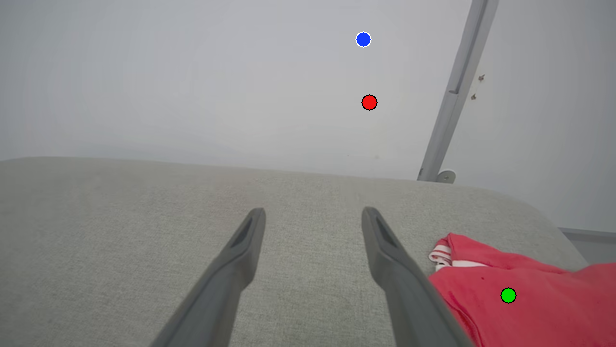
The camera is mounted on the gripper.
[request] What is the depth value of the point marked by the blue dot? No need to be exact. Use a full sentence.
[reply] The camera is separated from the point marked by the blue dot by 454 mm.
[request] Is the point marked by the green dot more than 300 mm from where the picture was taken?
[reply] nope
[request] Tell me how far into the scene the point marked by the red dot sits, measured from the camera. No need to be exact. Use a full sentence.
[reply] From where the picture was taken, the point marked by the red dot is about 516 mm away.
